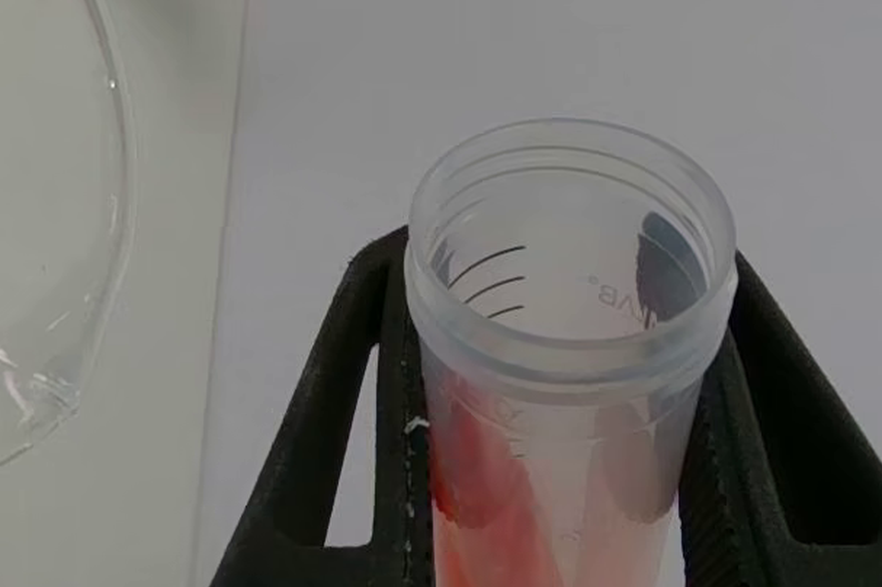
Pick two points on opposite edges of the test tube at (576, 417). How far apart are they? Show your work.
Real size ~ 2.8 cm
Edges: (429, 417), (690, 417)
Size in the image = 690 - 429 = 261 px
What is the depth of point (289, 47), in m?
0.411
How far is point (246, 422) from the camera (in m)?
0.371
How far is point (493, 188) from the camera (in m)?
0.119
